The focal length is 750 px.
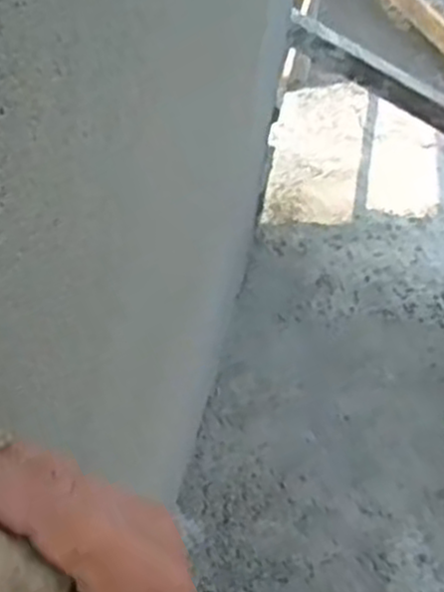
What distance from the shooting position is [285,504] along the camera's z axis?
1690mm

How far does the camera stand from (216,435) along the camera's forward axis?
71.58 inches

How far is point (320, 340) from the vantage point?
207.5 cm

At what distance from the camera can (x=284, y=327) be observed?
2.08m

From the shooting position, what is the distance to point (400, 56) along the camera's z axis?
2802mm

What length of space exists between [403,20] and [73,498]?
2.75m

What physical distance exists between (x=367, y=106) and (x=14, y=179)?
264.1 centimetres

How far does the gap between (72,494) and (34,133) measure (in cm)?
15.6

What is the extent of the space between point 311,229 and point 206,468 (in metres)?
0.95

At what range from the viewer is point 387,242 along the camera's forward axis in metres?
2.38

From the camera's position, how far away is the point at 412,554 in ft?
5.33

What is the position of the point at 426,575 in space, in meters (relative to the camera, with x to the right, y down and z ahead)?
(0.436, 0.600, 1.589)

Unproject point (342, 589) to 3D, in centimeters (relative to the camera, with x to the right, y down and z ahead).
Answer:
(25.8, 62.4, 155.5)

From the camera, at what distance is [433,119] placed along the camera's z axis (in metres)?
2.02

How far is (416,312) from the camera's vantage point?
2184mm

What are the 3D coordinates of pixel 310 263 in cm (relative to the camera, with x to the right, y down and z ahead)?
(24.8, -8.0, 228.7)
